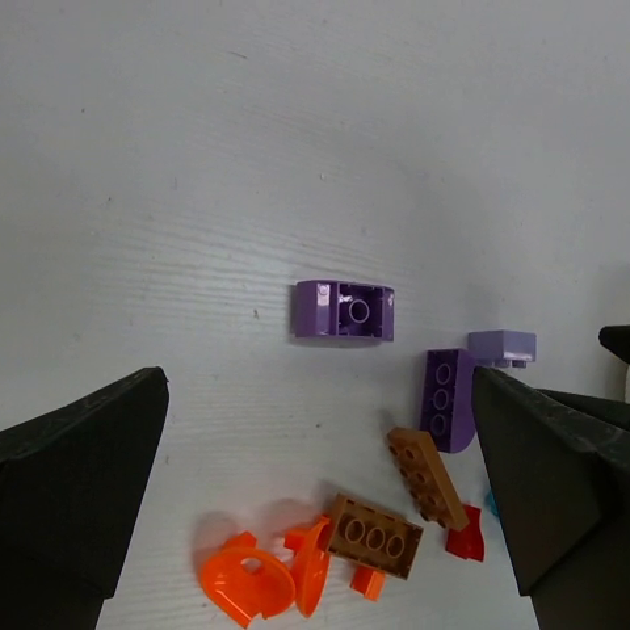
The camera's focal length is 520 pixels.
(1) Pushing it away from the image centre, which direction does the red block seen at (465, 544) go: right or left?
Solution: right
(2) If the red block seen at (465, 544) swapped spots with whatever lies at the centre of the frame, would the centre item head right or left?
Solution: right
